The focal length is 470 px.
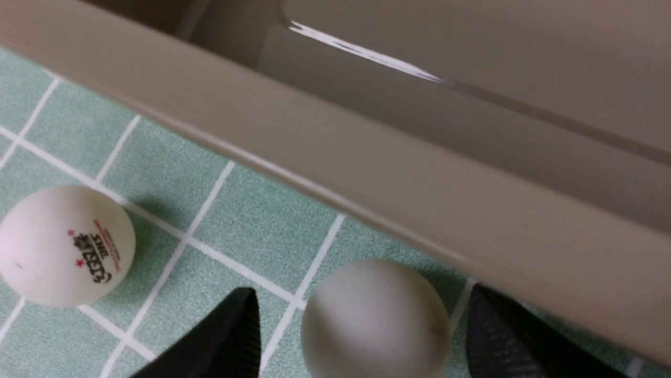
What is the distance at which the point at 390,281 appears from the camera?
126mm

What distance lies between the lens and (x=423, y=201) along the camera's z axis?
0.224 feet

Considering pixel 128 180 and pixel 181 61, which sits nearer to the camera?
pixel 181 61

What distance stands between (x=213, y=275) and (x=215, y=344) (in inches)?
3.14

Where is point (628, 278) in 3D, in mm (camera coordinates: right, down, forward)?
(35, 10, 60)

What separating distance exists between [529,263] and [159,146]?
160mm

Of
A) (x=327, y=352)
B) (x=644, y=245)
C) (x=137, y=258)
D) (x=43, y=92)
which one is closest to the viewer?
(x=644, y=245)

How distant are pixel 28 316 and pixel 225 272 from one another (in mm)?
80

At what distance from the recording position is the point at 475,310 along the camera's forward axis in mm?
107

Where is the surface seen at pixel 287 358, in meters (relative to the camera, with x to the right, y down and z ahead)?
(-0.019, 0.051, 0.152)

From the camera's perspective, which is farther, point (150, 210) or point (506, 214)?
point (150, 210)

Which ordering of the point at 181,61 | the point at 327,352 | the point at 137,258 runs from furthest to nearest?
the point at 137,258 > the point at 327,352 > the point at 181,61

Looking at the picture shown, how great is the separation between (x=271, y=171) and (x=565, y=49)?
12.1 centimetres

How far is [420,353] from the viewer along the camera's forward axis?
11.8 centimetres

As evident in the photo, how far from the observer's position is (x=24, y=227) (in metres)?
0.144

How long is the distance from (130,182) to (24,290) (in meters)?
0.054

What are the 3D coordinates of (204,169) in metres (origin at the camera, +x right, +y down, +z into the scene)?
(-0.053, -0.010, 0.179)

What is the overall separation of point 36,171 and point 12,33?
0.124m

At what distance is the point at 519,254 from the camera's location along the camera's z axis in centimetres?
6.3

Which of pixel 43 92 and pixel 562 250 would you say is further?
pixel 43 92

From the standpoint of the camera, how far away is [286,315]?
0.512 ft

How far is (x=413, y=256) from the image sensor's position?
0.501ft

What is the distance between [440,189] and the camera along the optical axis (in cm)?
6.8
